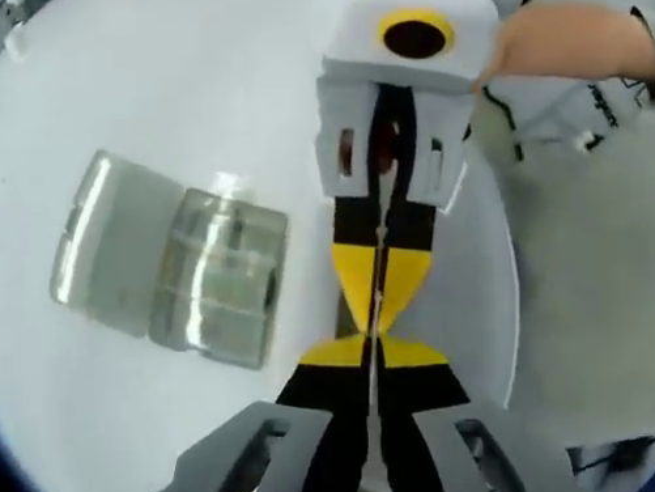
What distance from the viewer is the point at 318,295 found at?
0.326m

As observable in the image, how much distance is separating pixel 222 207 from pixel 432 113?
0.815 feet

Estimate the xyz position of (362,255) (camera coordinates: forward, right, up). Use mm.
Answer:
(129, 16, -5)

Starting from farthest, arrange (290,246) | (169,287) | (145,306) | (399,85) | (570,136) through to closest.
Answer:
(570,136)
(290,246)
(169,287)
(145,306)
(399,85)

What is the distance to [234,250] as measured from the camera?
1.003ft

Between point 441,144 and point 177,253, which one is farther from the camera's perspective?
point 177,253

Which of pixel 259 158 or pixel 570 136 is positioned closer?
pixel 259 158

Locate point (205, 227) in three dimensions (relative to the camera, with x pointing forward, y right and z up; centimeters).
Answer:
(29.6, -14.0, 1.8)

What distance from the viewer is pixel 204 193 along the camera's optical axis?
287mm

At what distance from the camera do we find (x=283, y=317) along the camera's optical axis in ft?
1.008

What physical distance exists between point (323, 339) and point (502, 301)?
20.0 cm

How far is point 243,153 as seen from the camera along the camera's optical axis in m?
0.343

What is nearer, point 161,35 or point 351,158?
point 351,158

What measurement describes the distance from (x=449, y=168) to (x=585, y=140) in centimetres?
183.3

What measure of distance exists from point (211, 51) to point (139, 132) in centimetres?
19.9

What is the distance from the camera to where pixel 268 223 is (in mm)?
289

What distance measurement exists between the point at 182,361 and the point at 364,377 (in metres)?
0.265

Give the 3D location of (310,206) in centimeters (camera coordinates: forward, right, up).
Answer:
(35.3, -2.2, 5.1)

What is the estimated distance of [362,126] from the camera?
0.122m

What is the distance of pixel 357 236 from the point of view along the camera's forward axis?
12.9 cm

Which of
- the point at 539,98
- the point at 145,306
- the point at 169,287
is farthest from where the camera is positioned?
the point at 539,98

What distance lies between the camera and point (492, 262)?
24.3 cm

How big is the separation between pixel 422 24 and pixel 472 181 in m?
0.244
